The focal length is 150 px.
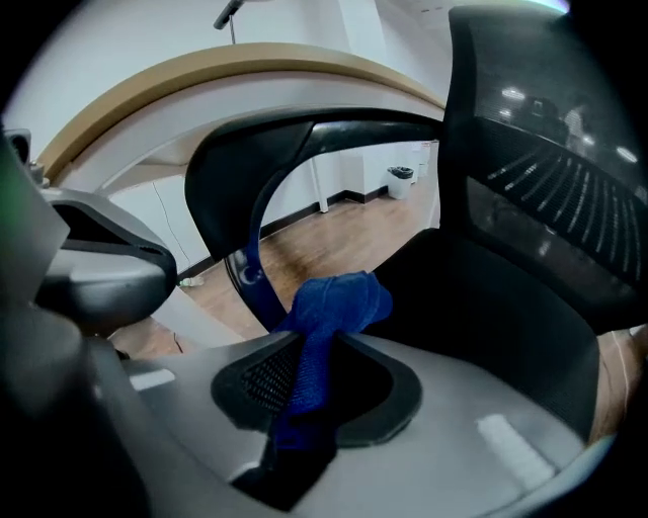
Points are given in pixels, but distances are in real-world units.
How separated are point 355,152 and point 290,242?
965 mm

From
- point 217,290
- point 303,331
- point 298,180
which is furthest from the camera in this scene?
point 298,180

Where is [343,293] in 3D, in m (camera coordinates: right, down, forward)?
(0.018, 0.031, 0.119)

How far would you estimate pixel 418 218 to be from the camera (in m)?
1.157

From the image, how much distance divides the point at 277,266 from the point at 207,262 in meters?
0.608

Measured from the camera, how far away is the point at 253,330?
66.6 centimetres

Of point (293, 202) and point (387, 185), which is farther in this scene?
point (387, 185)

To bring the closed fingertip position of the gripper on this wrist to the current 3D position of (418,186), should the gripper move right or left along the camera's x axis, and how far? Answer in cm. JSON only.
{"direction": "right", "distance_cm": 122.6}

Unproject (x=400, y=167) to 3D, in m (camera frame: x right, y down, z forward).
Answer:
(0.816, -0.896, 1.347)

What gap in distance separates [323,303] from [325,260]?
0.828 m

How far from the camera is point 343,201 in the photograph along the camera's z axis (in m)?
1.520

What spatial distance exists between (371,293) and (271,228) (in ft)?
4.056

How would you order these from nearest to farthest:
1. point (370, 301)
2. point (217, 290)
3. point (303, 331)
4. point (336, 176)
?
point (303, 331), point (370, 301), point (217, 290), point (336, 176)

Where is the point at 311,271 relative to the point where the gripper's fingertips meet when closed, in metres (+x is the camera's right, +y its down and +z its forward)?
(-0.049, 0.047, 0.781)

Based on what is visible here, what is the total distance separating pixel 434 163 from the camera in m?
0.462

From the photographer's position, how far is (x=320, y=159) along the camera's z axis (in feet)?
3.902

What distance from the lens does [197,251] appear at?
95.7 centimetres

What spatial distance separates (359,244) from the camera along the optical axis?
3.312 feet

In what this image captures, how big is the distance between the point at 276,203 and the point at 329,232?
0.488 meters

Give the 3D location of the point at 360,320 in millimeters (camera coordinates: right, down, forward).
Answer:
(32, 53, 115)

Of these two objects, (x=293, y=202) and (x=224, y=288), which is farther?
(x=293, y=202)

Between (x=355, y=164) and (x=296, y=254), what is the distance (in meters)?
0.972

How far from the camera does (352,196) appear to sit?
4.873ft

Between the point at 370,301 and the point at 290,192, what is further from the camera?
the point at 290,192

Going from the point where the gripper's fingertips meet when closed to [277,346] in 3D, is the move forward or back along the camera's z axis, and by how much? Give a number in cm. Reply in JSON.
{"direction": "back", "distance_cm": 2.9}

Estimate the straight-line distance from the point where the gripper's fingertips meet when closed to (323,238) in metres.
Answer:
1.023

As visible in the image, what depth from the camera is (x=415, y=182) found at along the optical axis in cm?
173.0
